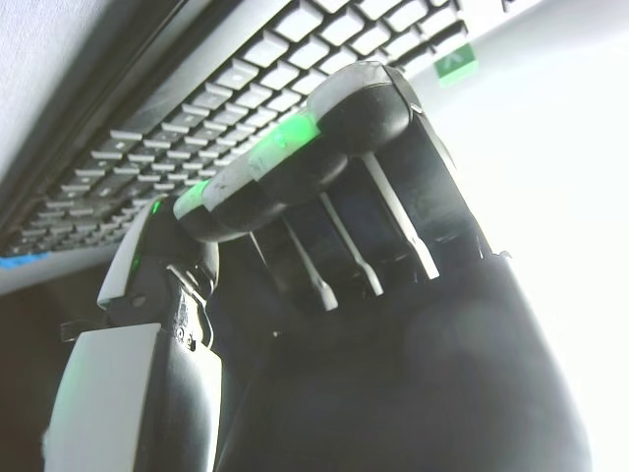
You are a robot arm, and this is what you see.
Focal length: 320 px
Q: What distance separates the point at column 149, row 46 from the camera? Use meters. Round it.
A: Around 0.12 m.
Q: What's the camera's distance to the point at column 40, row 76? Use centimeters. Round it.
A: Around 12 cm.
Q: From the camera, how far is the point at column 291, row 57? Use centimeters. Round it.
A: Around 14 cm.
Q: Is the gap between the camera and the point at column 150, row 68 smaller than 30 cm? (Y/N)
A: Y.
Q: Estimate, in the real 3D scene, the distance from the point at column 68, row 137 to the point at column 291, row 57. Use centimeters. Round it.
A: Around 12 cm.
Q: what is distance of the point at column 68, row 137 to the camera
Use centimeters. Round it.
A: Around 16 cm.
